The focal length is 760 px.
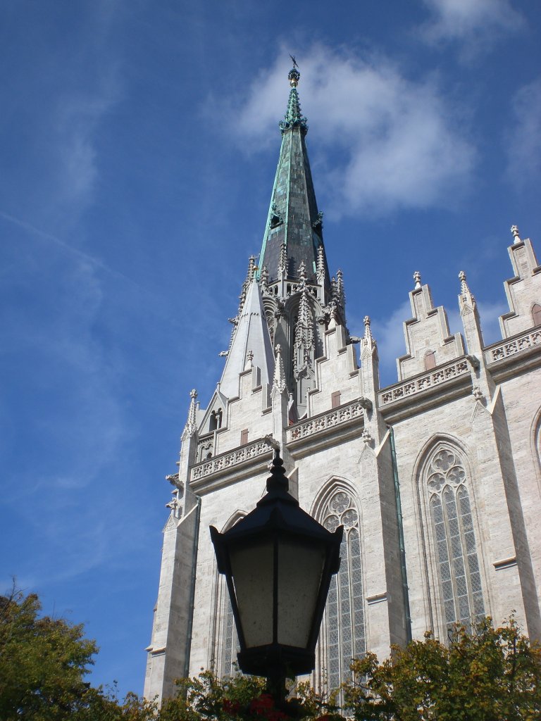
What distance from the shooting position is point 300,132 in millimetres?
59156

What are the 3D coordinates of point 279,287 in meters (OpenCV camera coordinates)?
(0.55, -4.56, 47.28)

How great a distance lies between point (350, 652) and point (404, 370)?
772cm

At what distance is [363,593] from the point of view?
18391 mm

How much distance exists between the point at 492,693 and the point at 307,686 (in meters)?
2.79

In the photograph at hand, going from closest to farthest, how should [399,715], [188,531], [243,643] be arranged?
[243,643]
[399,715]
[188,531]

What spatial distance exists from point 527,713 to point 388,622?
575cm

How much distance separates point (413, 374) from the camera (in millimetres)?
21062

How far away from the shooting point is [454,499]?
723 inches

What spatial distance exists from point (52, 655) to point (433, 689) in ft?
33.5

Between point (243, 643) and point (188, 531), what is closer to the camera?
point (243, 643)

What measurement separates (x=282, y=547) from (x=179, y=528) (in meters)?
19.5

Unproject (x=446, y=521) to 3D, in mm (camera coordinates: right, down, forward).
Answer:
(4251, 3878, 18203)

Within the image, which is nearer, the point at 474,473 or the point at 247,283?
the point at 474,473

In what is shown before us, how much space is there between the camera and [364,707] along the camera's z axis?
962 centimetres

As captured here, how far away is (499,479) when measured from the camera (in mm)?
16766

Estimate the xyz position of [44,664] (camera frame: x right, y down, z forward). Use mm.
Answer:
(-5194, 6971, 17328)

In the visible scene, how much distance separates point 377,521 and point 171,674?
7.15m

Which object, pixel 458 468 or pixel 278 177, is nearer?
pixel 458 468

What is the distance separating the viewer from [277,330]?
44000mm

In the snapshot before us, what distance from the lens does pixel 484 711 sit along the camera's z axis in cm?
1116

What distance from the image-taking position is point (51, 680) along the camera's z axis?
1694 cm

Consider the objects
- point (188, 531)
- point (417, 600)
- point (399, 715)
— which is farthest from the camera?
point (188, 531)
